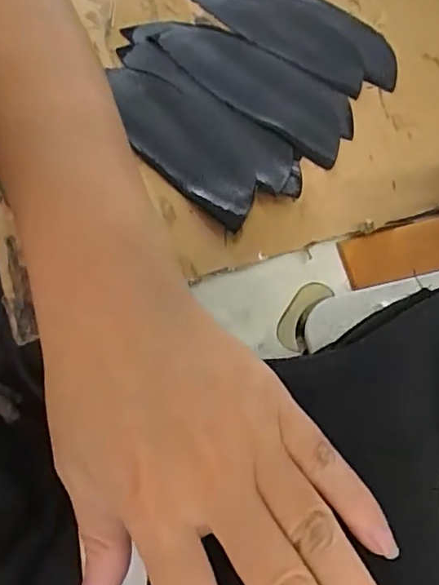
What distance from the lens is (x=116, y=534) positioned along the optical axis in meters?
0.187

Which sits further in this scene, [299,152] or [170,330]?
[299,152]

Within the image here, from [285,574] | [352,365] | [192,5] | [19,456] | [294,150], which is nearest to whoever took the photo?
[285,574]

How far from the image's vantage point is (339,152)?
1.050ft

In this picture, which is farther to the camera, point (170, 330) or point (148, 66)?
point (148, 66)

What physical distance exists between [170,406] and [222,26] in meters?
0.278

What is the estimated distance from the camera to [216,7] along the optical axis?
0.363m

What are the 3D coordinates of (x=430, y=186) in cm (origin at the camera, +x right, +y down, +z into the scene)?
(11.6, -5.8, 31.3)

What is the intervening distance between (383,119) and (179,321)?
0.218 metres

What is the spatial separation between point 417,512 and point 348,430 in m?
0.033

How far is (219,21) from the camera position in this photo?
1.172 feet

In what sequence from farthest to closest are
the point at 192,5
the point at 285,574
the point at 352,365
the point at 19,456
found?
the point at 19,456, the point at 192,5, the point at 352,365, the point at 285,574

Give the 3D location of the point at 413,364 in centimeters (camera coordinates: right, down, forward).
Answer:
(6.9, 2.6, 19.8)

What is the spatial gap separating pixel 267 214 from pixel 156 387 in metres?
0.152

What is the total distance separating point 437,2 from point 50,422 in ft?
1.200

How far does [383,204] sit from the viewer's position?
0.306 meters

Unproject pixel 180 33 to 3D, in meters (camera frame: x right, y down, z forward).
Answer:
(-0.024, -0.162, 0.351)

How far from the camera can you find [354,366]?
20.0 centimetres

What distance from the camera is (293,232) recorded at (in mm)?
294

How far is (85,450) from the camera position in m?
0.174

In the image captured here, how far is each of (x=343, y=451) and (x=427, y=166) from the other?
197 millimetres

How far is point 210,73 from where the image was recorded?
13.23 inches

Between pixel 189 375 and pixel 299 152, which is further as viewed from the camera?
pixel 299 152
